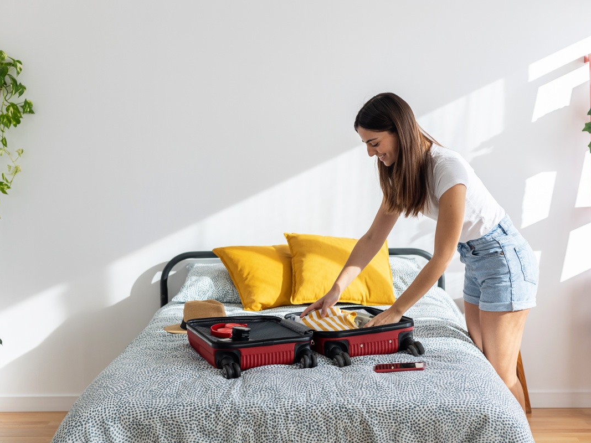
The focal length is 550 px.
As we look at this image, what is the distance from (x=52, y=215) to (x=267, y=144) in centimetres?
118

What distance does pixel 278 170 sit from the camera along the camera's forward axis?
291cm

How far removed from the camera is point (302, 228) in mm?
2923

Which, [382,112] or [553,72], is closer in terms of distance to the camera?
[382,112]

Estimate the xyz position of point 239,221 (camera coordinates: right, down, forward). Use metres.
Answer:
(-0.30, 0.00, 2.91)

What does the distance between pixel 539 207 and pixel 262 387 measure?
2059mm

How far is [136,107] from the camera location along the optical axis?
2876 millimetres

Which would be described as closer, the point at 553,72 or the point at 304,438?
the point at 304,438

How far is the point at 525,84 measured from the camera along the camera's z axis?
2.86 meters

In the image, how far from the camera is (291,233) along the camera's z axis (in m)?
2.73

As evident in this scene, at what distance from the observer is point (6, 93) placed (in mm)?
2809

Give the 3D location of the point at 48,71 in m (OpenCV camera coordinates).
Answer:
(-1.28, -0.78, 2.85)

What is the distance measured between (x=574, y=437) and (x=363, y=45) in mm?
2125

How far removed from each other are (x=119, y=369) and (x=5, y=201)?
5.69ft

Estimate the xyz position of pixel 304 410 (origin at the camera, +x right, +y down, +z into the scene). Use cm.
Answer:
(2, 44, 130)

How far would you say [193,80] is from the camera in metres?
2.87

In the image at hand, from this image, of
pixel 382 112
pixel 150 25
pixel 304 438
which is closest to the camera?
pixel 304 438

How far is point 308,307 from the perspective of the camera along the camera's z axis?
75.7 inches

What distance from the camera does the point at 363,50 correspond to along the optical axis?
2.87 m

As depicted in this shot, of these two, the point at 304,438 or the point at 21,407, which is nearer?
the point at 304,438

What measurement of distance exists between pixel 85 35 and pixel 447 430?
8.44 feet

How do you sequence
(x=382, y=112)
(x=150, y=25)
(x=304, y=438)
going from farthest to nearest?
(x=150, y=25), (x=382, y=112), (x=304, y=438)

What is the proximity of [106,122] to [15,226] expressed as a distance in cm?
73
